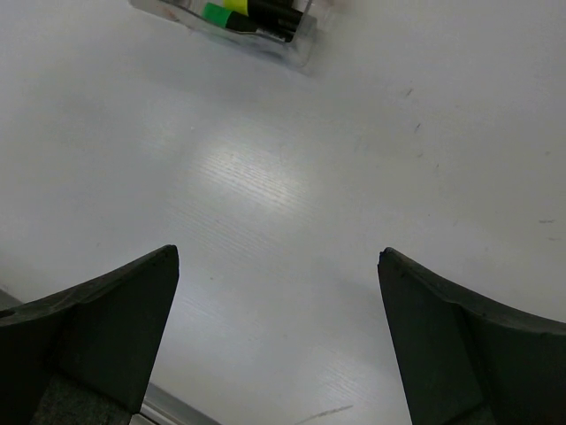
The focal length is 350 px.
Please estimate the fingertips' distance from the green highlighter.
about 316 millimeters

